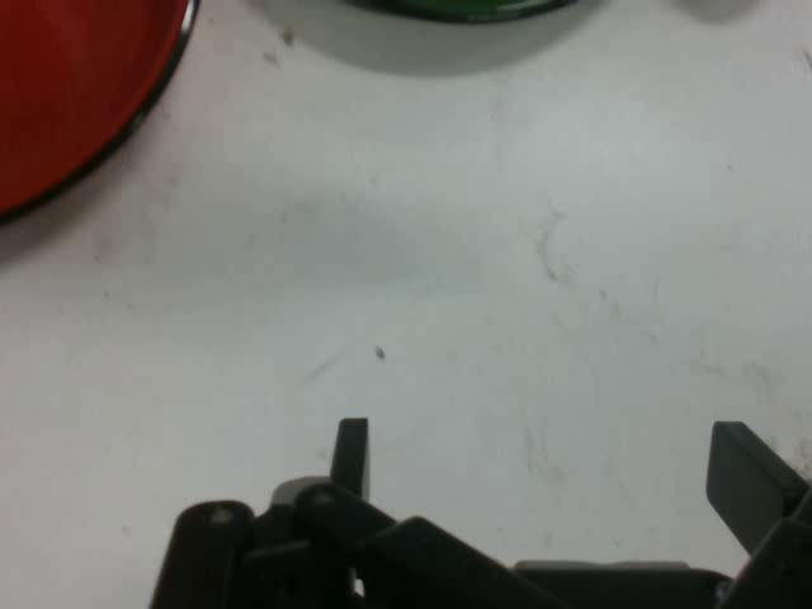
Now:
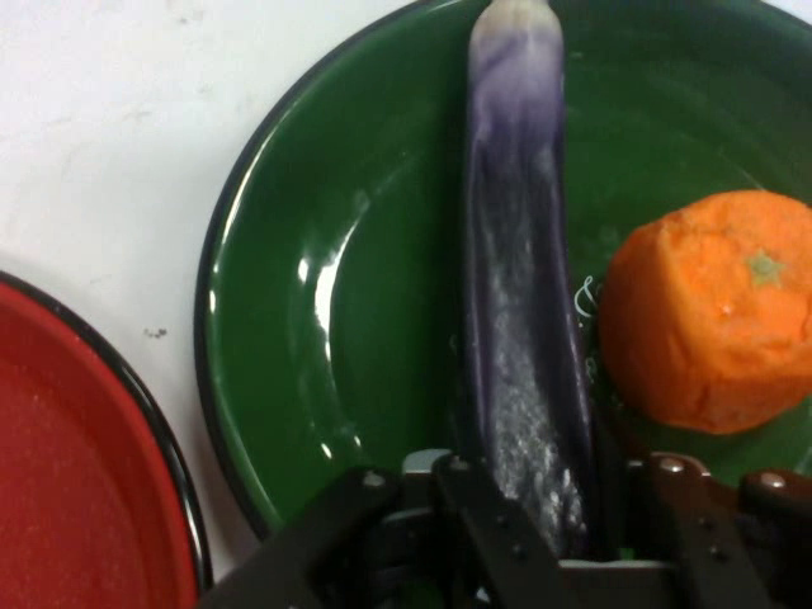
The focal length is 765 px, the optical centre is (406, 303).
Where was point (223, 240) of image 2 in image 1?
out of view
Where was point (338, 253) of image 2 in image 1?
out of view
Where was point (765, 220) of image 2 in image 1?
out of view
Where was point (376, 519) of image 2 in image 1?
moved
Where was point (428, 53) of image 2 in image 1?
out of view
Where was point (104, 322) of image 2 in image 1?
out of view
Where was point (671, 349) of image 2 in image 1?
out of view
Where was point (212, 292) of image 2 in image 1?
out of view
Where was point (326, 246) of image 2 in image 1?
out of view
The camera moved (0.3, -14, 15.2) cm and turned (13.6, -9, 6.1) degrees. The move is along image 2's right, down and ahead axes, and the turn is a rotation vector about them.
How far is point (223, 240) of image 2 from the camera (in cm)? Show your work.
Same point in image 1: out of view, so can't triangulate
Depth: about 22.5 cm
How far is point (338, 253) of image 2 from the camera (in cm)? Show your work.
Same point in image 1: out of view, so can't triangulate
Depth: about 25.0 cm
